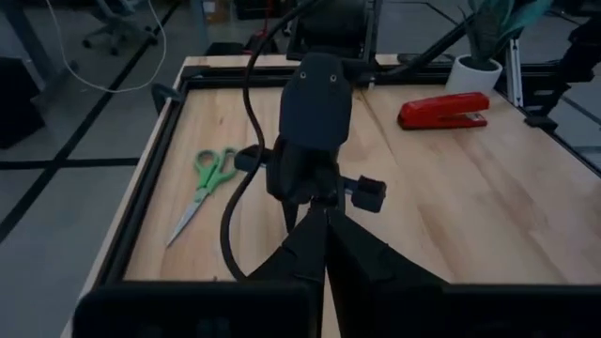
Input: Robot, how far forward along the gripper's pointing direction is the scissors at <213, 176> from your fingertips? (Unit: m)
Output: about 0.337 meters
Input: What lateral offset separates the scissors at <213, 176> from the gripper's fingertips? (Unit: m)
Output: left: 0.147 meters
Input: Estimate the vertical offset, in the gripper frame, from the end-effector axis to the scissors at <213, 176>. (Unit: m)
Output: down: 0.111 meters
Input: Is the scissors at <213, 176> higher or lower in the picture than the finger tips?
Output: higher
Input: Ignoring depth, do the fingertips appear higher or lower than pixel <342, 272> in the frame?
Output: higher
